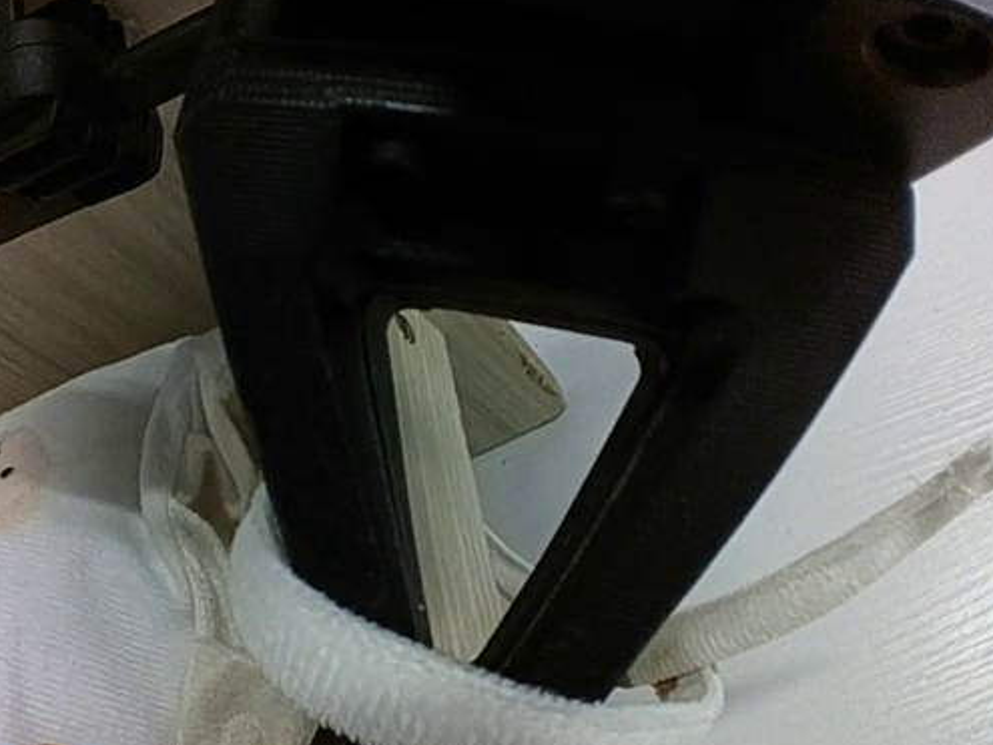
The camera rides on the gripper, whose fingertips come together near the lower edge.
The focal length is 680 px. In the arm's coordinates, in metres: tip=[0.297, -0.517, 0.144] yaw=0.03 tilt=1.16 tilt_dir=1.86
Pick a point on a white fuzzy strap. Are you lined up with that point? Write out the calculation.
White fuzzy strap: pixel (436, 685)
Going straight down, the gripper lands at: (453, 714)
Gap right in the image ≈ 0.019 m (measured in the arm's xy plane; from this camera angle, the point appears left of the landing spot)
Gap up in the image ≈ -0.002 m
Image right, in the arm's axes = (cos(yaw), sin(yaw)) = (cos(0.03), sin(0.03)) = (1.000, 0.030)
Image up, in the arm's axes = (-sin(yaw), cos(yaw)) = (-0.030, 1.000)
Move = gap right · image right + gap up · image up = 0.019 · (1.000, 0.030) + (-0.002) · (-0.030, 1.000) = (0.019, -0.001) m
New position = tip + move = (0.297, -0.517) + (0.019, -0.001) = (0.316, -0.518) m
Distance to move = √(0.019² + (-0.001)²) = 0.019 m
Lined up (within 0.02 m)? 0.019 < 0.02, so yes
